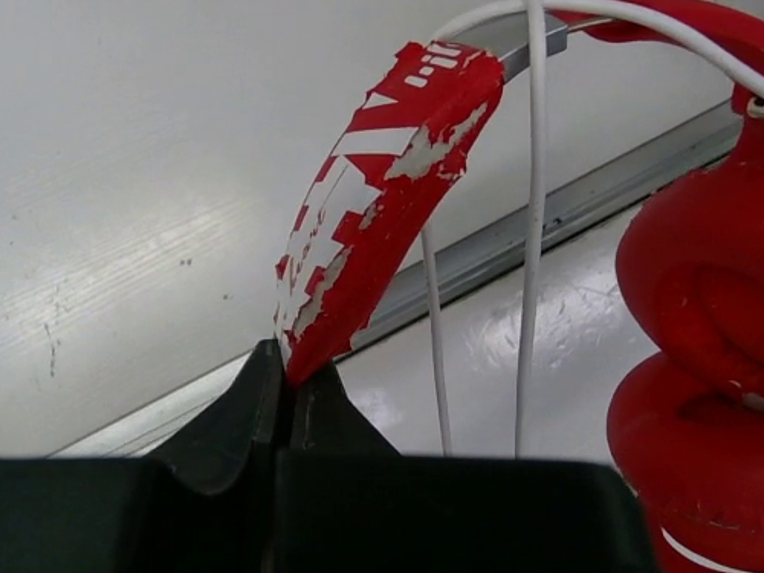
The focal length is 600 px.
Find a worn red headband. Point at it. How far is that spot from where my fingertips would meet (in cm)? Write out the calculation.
Where the fingertips would meet: at (296, 357), depth ≈ 14.9 cm
Worn red headband: at (375, 210), depth ≈ 10.4 cm
Forward = object depth − fingertip depth = 10.4 − 14.9 = -4.5 cm
Right of the fingertips ≈ 1.5 cm
Down from the fingertips ≈ -3.0 cm
Total distance = √(forward² + right² + down²) = √((-4.5)² + 1.5² + (-3.0)²) = 5.6 cm
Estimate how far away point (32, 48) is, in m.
0.446
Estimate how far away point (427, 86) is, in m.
0.105
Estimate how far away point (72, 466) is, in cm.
3.4
